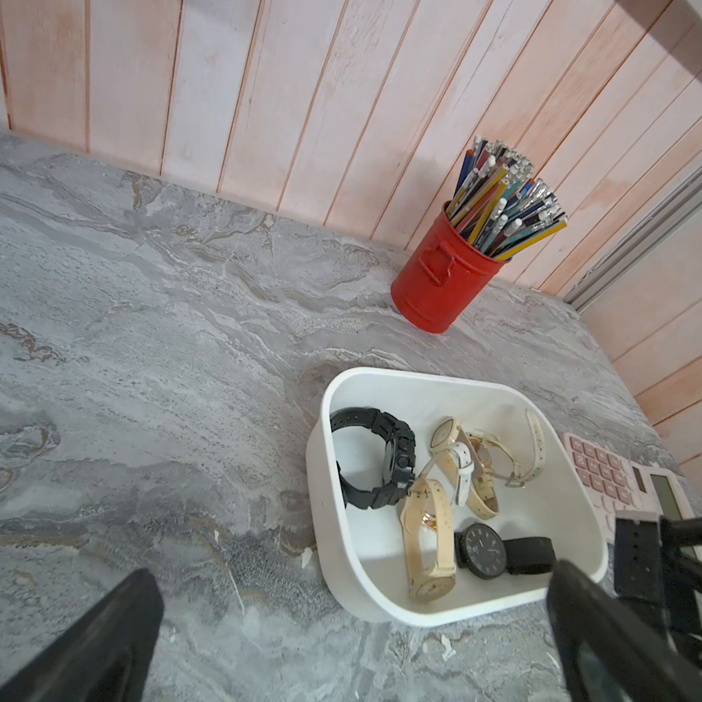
Seen from the camera, the slim black watch at column 494, row 557 lies at a depth of 32 cm.
The horizontal offset in the image from the tool tip to the slim black watch at column 494, row 557 is 11 cm right.
Relative to the jaws, the side-to-side position of the beige watch at column 427, row 513 is 5 cm right.
